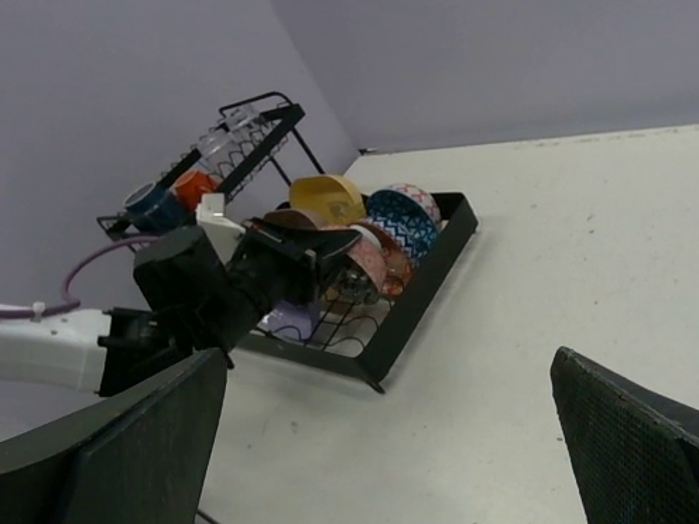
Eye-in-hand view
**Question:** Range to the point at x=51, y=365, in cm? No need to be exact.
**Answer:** The point at x=51, y=365 sits about 48 cm away.

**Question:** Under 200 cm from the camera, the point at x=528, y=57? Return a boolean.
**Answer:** true

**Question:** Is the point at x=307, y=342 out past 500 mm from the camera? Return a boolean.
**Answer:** true

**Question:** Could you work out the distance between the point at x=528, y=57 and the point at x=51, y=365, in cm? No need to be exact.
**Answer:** Just about 72 cm.

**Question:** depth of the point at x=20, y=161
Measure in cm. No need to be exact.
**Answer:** The camera is 79 cm from the point at x=20, y=161.

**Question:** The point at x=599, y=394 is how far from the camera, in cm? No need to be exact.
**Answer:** About 11 cm from the camera.

